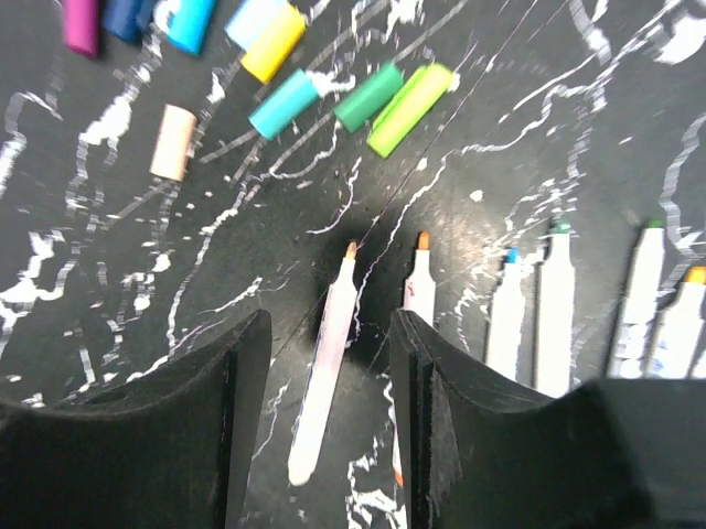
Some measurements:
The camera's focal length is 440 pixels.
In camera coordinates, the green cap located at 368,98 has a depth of 17.6 cm.
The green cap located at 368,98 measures 1.1 cm across.
